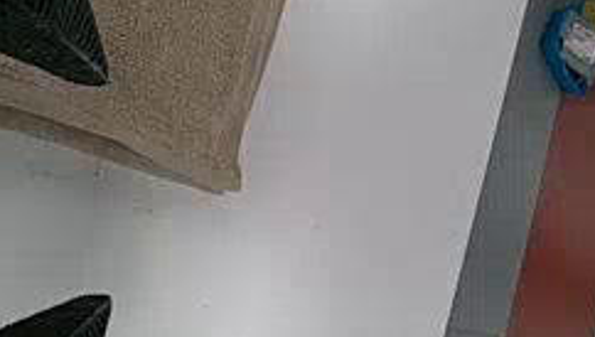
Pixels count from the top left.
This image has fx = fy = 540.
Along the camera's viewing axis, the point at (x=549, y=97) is 208.7 centimeters out.
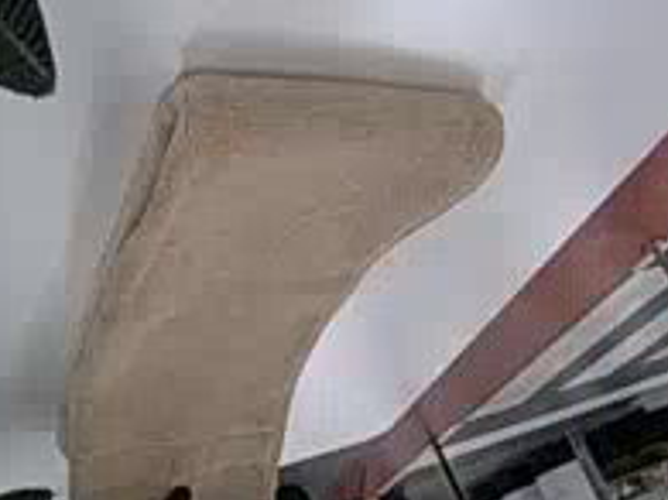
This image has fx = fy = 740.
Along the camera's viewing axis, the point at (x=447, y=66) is 37.7 centimeters out.
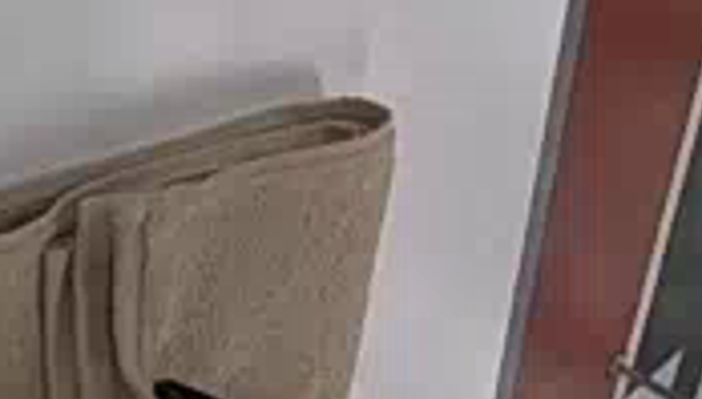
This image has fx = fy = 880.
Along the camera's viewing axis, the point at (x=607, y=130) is 279.3 centimeters out.
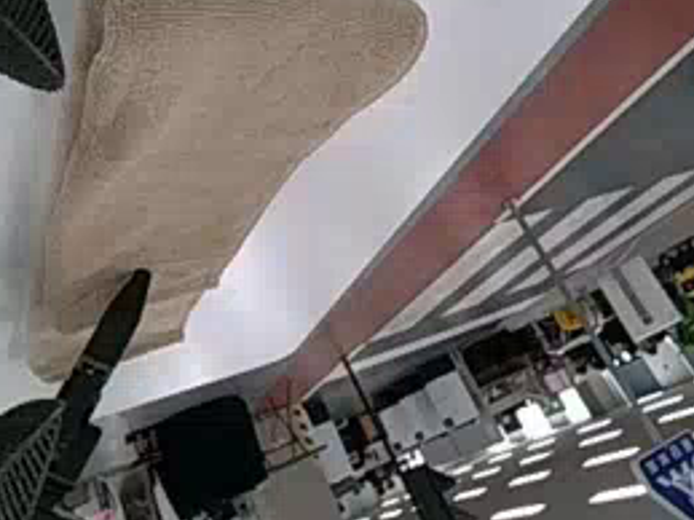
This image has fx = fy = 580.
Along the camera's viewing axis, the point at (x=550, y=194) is 399.5 centimeters out.
